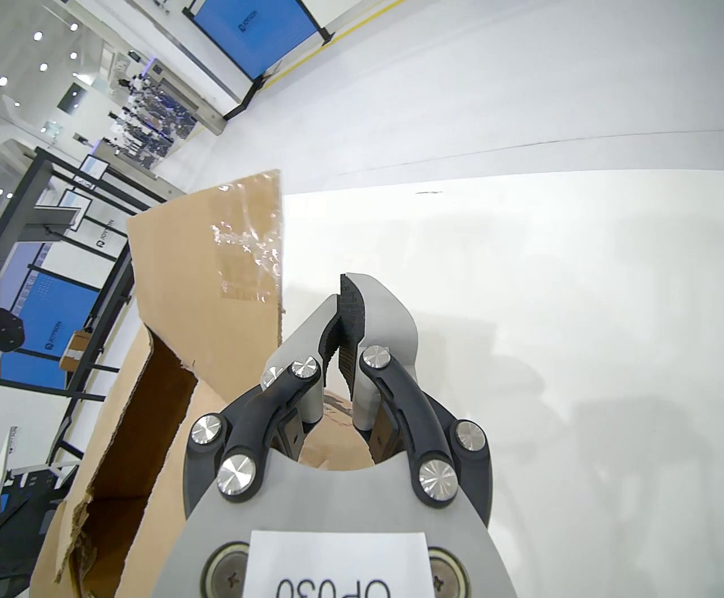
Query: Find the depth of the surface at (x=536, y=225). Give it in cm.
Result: 23.1 centimeters.
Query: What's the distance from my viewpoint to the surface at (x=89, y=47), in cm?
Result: 335.0 centimeters.
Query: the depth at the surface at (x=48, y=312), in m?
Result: 2.752 meters.
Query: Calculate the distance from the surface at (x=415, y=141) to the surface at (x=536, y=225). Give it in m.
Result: 1.251 meters.
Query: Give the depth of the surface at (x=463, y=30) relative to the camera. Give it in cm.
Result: 132.5 centimeters.
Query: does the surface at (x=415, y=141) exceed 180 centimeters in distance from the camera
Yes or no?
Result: No.
